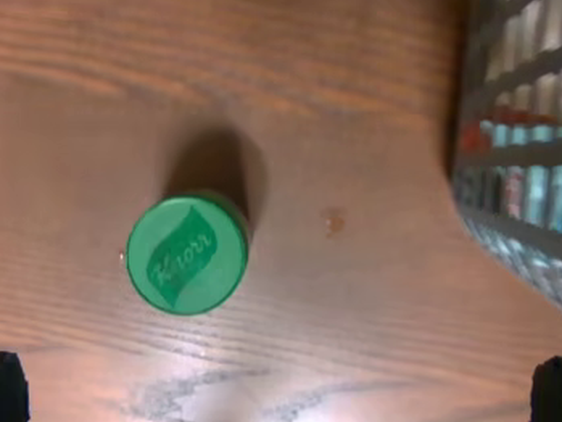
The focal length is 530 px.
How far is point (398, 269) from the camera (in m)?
0.373
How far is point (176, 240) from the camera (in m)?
0.284
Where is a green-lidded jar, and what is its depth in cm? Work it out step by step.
Position in the image: (189, 235)
Edge pixels: (126, 254), (247, 254)
Span in pixels = 247 - 126 = 121 px
True span ≈ 6.5 cm
Distance from the camera = focal length · true span / span in pixels = 530 · 6.5 / 121 = 28.5 cm
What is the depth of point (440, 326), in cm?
37.6
